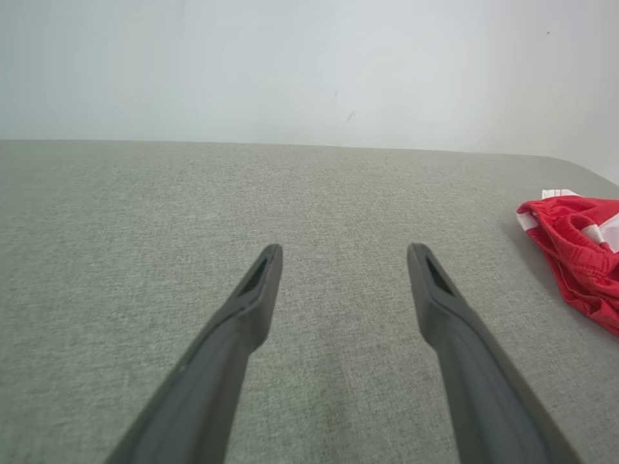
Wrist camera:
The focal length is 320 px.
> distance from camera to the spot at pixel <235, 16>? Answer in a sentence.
Relative to the camera, the spot at pixel <235, 16> sits at a depth of 46.1 cm.
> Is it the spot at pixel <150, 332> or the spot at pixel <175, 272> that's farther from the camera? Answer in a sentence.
Given the spot at pixel <150, 332> and the spot at pixel <175, 272>, the farther one from the lens is the spot at pixel <175, 272>.
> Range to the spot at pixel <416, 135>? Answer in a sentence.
Measured from the camera, the spot at pixel <416, 135> is 61.7 cm away.
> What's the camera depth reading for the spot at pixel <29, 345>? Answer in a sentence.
From the viewpoint of this photo, the spot at pixel <29, 345> is 14.7 cm away.
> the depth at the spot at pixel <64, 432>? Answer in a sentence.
The distance from the camera to the spot at pixel <64, 432> is 12.3 cm.
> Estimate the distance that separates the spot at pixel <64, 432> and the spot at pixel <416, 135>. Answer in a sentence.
The vector from the spot at pixel <64, 432> to the spot at pixel <416, 135> has a length of 64.6 cm.
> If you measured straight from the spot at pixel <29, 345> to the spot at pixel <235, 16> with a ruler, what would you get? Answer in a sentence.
Measured in 3D, the distance from the spot at pixel <29, 345> to the spot at pixel <235, 16> is 47.8 cm.
